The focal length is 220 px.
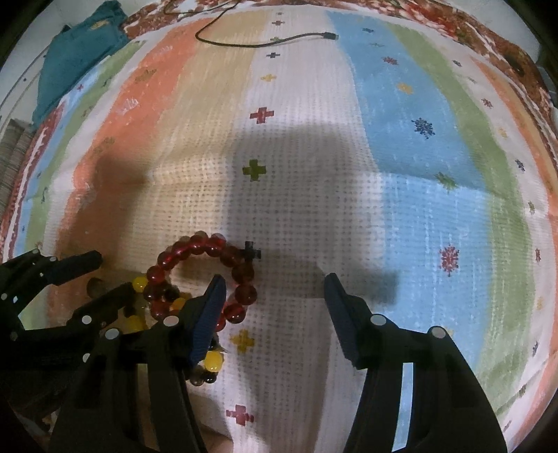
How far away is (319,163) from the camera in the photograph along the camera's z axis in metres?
0.137

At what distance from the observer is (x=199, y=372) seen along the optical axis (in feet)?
0.363

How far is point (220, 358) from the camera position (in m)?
0.113

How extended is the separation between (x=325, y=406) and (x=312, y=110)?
8.51 inches

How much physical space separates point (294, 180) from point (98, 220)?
0.598ft

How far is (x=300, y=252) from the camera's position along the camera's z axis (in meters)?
0.127

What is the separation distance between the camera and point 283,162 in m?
0.142

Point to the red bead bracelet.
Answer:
[206, 275]

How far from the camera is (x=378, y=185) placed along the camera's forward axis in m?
0.127

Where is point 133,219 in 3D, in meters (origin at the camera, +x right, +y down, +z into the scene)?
(-0.118, -0.007, 0.147)

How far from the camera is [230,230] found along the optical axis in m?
0.136

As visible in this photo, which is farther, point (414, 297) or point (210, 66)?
point (210, 66)

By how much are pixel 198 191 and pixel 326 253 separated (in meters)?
0.098

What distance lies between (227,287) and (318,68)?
22.0 centimetres

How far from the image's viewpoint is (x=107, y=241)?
0.144m

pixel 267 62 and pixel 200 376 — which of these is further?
pixel 267 62

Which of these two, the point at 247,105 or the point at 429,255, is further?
the point at 247,105

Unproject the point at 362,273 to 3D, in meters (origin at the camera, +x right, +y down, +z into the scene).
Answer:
(0.050, 0.027, 0.118)
